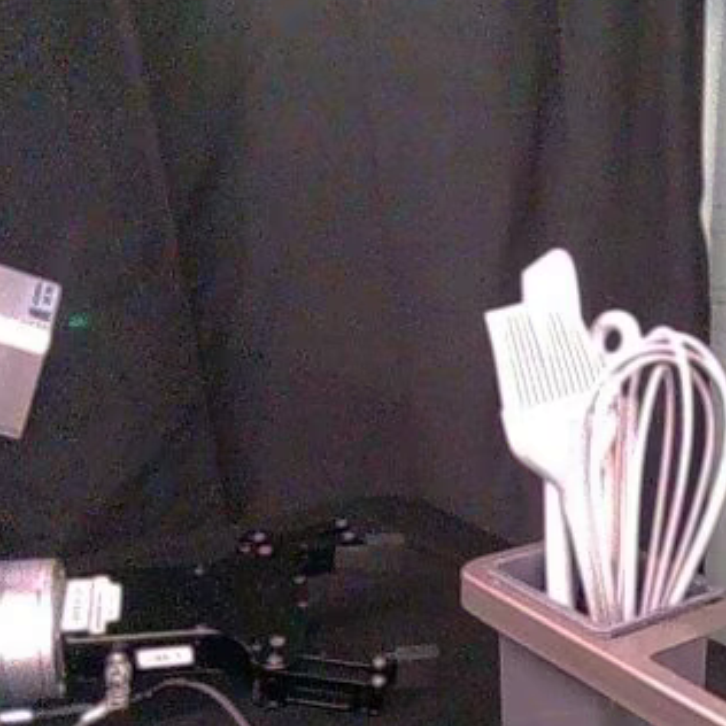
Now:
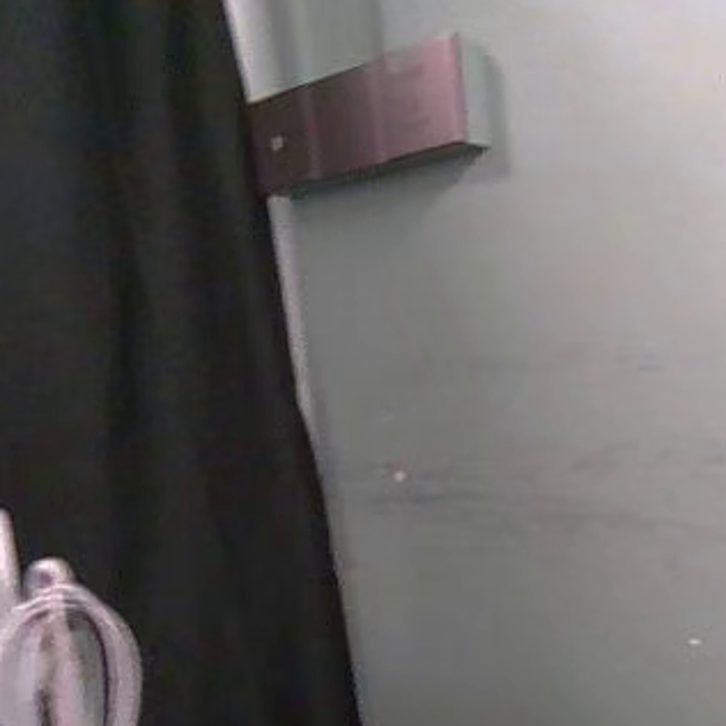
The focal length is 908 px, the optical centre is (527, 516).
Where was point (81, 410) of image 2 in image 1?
[492, 200]
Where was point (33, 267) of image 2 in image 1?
[466, 38]
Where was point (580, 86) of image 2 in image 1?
out of view
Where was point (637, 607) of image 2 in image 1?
out of view
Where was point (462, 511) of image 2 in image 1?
out of view
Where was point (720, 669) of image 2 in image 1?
out of view
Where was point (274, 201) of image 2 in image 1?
out of view
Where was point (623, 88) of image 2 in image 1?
out of view
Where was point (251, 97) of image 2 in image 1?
out of view
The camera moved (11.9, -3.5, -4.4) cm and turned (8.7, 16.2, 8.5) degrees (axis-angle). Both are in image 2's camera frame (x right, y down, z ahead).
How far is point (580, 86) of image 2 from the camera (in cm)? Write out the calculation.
In image 1: out of view, so can't triangulate
Estimated depth ≈ 70.8 cm
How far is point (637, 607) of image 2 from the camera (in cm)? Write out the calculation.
In image 1: out of view, so can't triangulate
Estimated depth ≈ 80.0 cm
